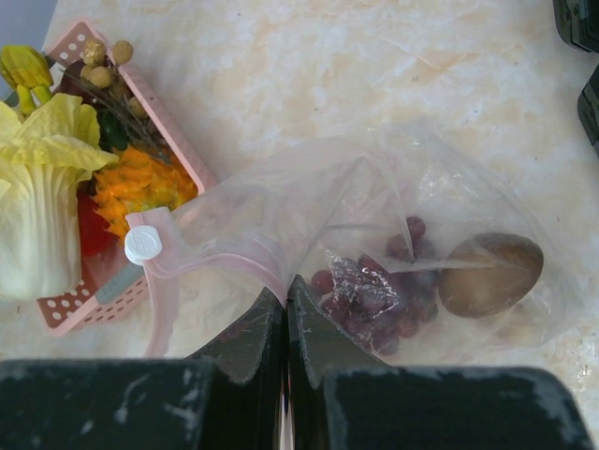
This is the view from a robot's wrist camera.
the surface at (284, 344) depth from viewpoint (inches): 4.0
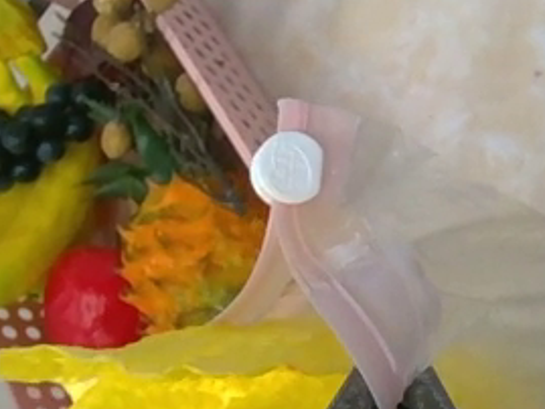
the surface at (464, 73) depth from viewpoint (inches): 18.1
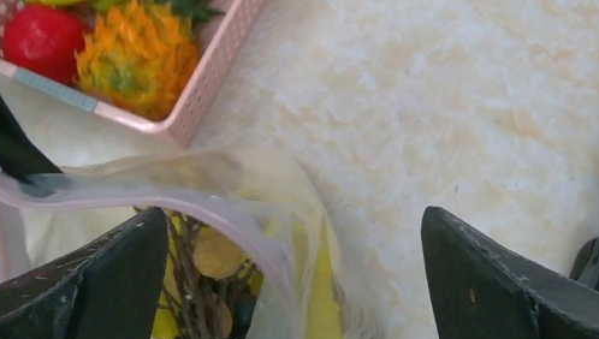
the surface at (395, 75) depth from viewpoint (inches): 20.5
